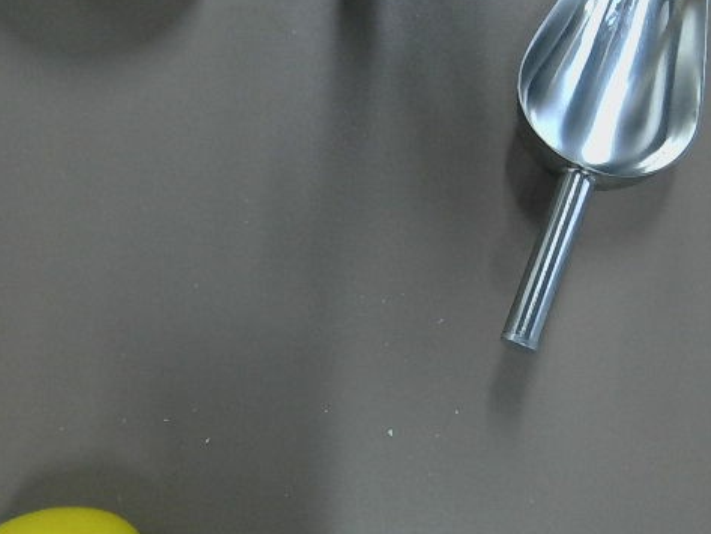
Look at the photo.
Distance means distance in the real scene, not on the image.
Euclidean distance the point at (178,433) to the point at (680,438) ... 27 cm
sensor-to-point at (608,488) distance ... 36 cm
depth reading for the point at (680,438) ... 36 cm
viewer distance to the point at (408,154) ... 39 cm
the point at (80,354) distance from viewpoint ... 38 cm
